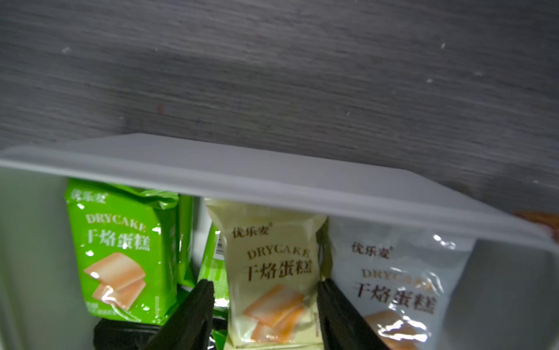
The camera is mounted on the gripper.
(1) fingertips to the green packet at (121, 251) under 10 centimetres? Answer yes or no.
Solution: yes
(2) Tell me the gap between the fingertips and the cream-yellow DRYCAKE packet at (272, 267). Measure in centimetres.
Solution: 2.6
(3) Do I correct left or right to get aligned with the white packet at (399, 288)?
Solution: right
